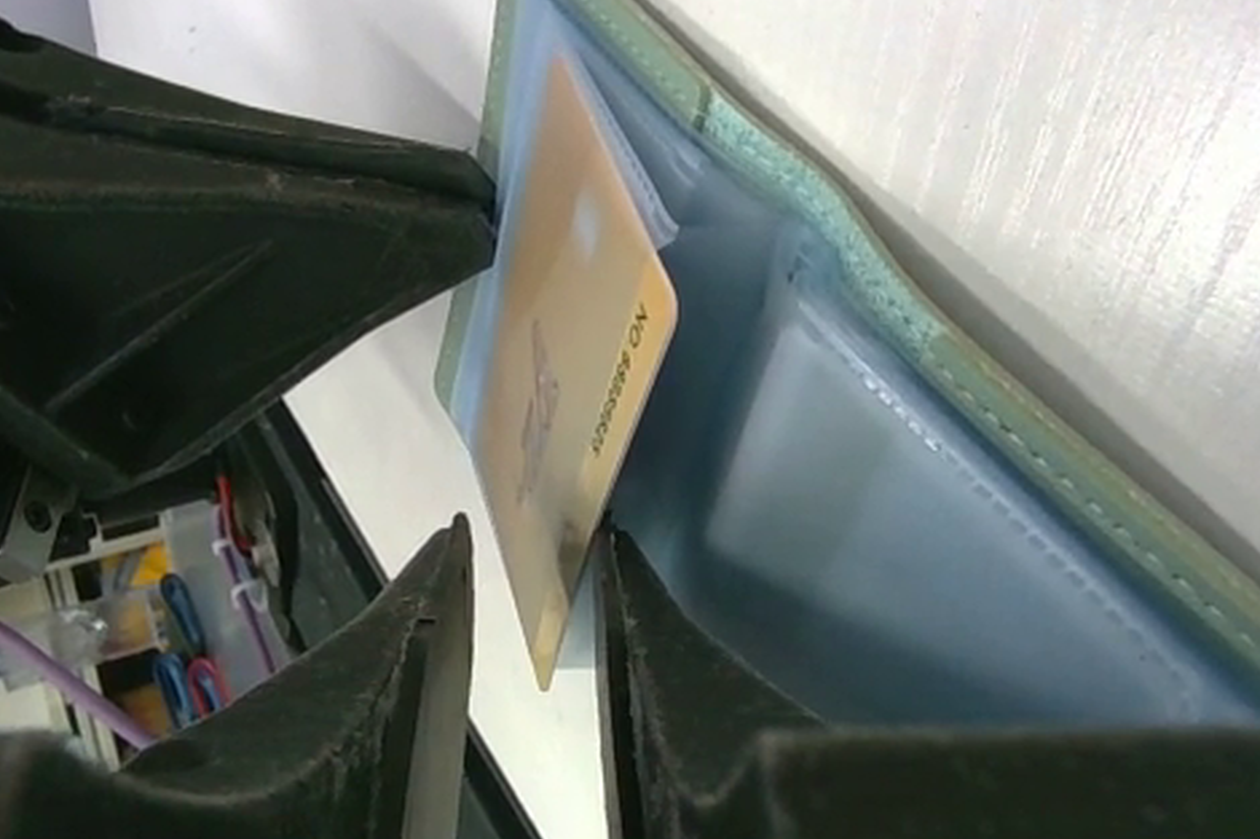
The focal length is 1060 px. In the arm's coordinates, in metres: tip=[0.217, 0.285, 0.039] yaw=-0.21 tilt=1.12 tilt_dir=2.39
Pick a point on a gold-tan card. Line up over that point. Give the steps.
Gold-tan card: at (588, 298)
Where the gripper would land: (583, 537)
Offset right in the image: about -0.004 m
Offset up in the image: about 0.034 m
Image right, in the arm's axes = (cos(yaw), sin(yaw)) = (cos(-0.21), sin(-0.21)) = (0.978, -0.208)
Image up, in the arm's axes = (-sin(yaw), cos(yaw)) = (0.208, 0.978)
Move = offset right * image right + offset up * image up = -0.004 * (0.978, -0.208) + 0.034 * (0.208, 0.978) = (0.003, 0.034) m
New position = tip + move = (0.217, 0.285) + (0.003, 0.034) = (0.220, 0.319) m
Distance to move = sqrt(0.003^2 + 0.034^2) = 0.034 m
Lined up to begin with (within 0.02 m)? 0.034 >= 0.02, so no
